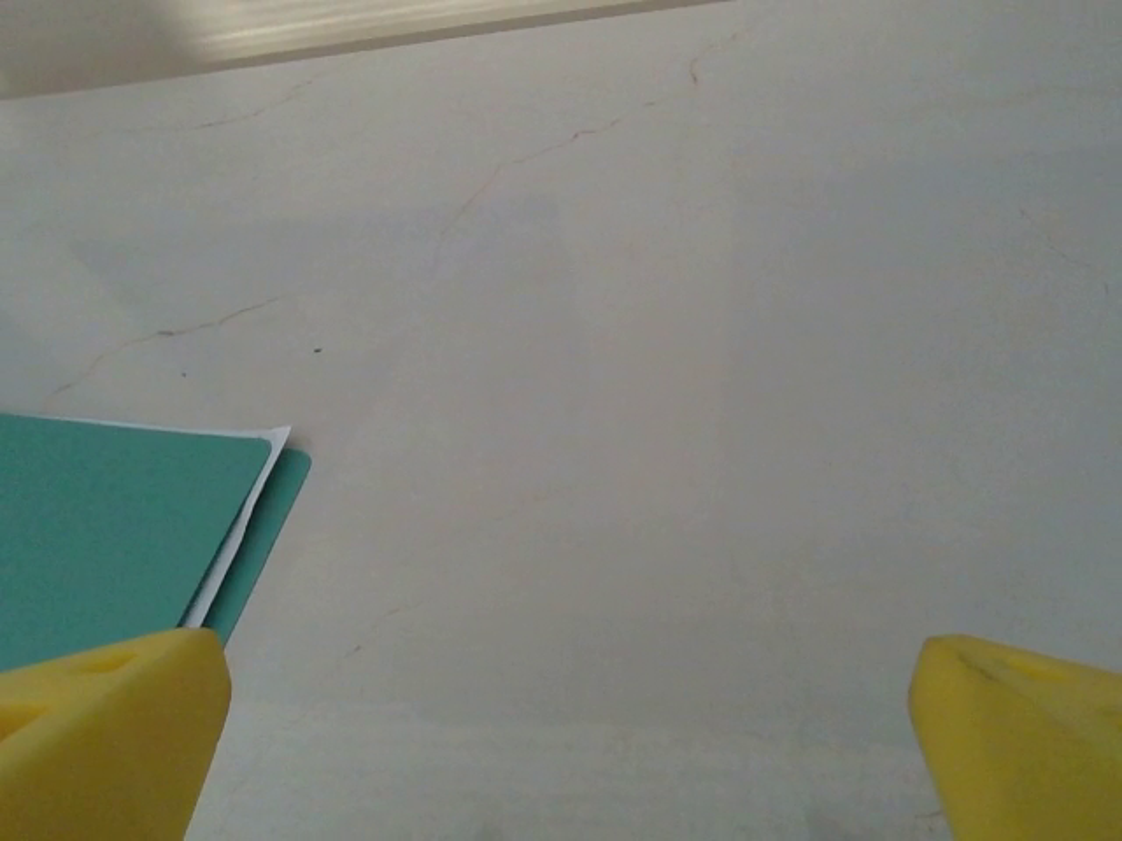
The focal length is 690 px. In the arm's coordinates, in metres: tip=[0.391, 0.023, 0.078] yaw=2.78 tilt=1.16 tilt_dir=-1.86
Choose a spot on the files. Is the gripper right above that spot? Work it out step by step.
Files: pixel (237, 526)
Going straight down, the gripper lands at: (612, 776)
Gap right in the picture ~ -0.106 m
Gap up in the picture ~ 0.067 m
Picture right, in the arm's axes = (cos(yaw), sin(yaw)) = (cos(2.78), sin(2.78)) = (-0.935, 0.354)
Picture up, in the arm's axes = (-sin(yaw), cos(yaw)) = (-0.354, -0.935)
Move = gap right * picture right + gap up * picture up = -0.106 * (-0.935, 0.354) + 0.067 * (-0.354, -0.935) = (0.075, -0.100) m
Target = tip + move = (0.391, 0.023) + (0.075, -0.100) = (0.466, -0.077) m
Distance to move = sqrt(0.075**2 + (-0.100)**2) = 0.125 m
Lined up (within 0.02 m)? 0.125 >= 0.02, so no
